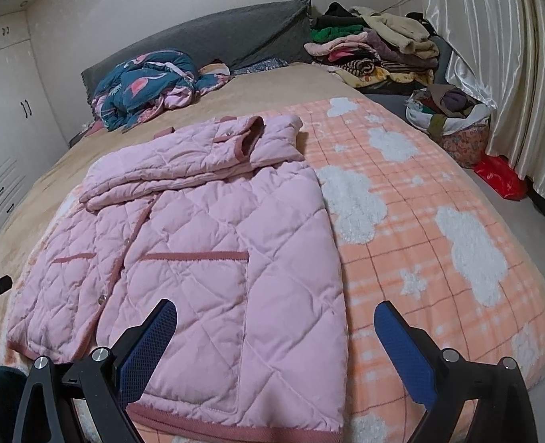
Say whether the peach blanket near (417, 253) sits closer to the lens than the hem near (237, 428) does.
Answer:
no
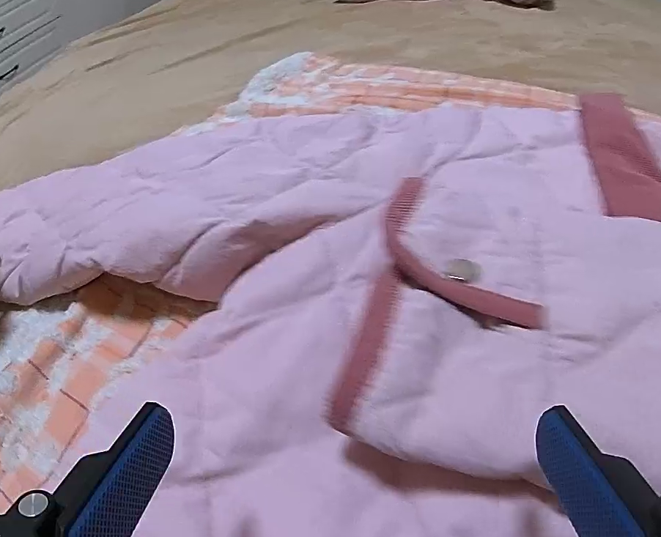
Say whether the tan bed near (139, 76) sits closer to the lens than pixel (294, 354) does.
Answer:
no
